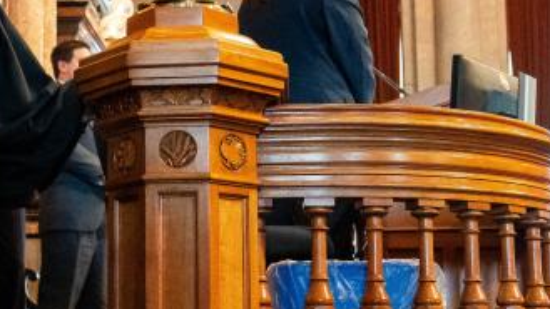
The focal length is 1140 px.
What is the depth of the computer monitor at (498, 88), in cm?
298.4
